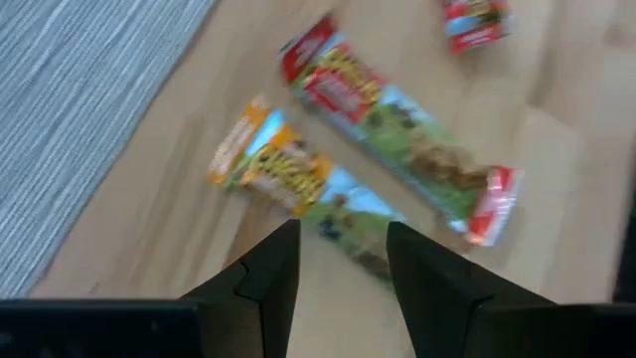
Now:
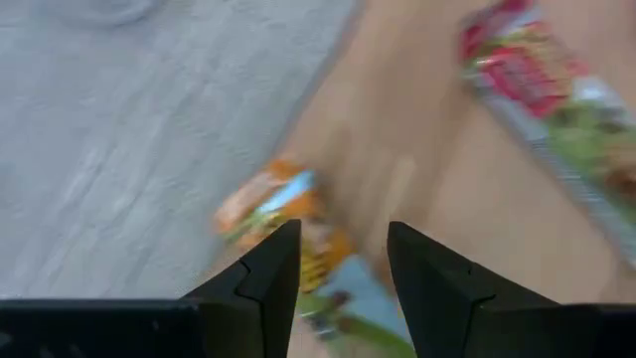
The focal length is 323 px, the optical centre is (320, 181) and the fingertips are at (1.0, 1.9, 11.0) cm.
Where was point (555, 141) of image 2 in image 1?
[374, 140]
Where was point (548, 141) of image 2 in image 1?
[369, 141]
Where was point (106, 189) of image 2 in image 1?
out of view
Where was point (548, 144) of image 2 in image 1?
[370, 143]
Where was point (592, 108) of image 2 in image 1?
[393, 110]
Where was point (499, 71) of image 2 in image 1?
[319, 88]
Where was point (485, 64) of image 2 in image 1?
[307, 83]
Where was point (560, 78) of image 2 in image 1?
[365, 89]
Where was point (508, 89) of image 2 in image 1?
[329, 102]
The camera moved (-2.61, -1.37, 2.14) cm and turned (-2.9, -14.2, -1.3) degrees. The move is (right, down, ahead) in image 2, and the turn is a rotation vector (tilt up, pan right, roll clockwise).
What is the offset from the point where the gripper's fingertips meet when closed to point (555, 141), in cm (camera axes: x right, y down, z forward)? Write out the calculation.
In image 1: (374, 140)
Lens distortion: small
Without the rotation = (374, 140) rotated by (2.9, 14.2, 1.3) degrees = (464, 122)
Parallax in x = 464 - 555 = -91 px
Pixels from centre = 464 - 320 = 144 px
Depth = (focal length * move right - pixels from centre * move ahead) / parallax = (323 * (-2.61) - 144 * 2.14) / (-91) = (-843.03 - 308.16) / (-91) = -1151.19 / (-91) = 12.7 cm
Right of the camera = (x - centre x) * depth / focal length = (555 - 320) * 12.7 / 323 = 9.2 cm
Down from the camera = (y - centre y) * depth / focal length = (141 - 181) * 12.7 / 323 = -1.6 cm
Offset = (right, down, depth) - fingertips = (9.2, -1.6, 12.7) - (1.0, 1.9, 11.0) = (8.2, -3.5, 1.7) cm
If I closed now, would that point be between the fingertips? no
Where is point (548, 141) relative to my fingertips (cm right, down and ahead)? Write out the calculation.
In image 1: (369, 141)
Lens distortion: small
Without the rotation = (369, 141) rotated by (2.9, 14.2, 1.3) degrees = (458, 123)
Parallax in x = 458 - 548 = -90 px
Pixels from centre = 458 - 320 = 138 px
Depth = (focal length * move right - pixels from centre * move ahead) / parallax = (323 * (-2.61) - 138 * 2.14) / (-90) = (-843.03 - 295.32) / (-90) = -1138.35 / (-90) = 12.6 cm
Right of the camera = (x - centre x) * depth / focal length = (548 - 320) * 12.6 / 323 = 8.9 cm
Down from the camera = (y - centre y) * depth / focal length = (141 - 181) * 12.6 / 323 = -1.6 cm
Offset = (right, down, depth) - fingertips = (8.9, -1.6, 12.6) - (1.0, 1.9, 11.0) = (7.9, -3.5, 1.6) cm
If I closed now, would that point be between the fingertips? no
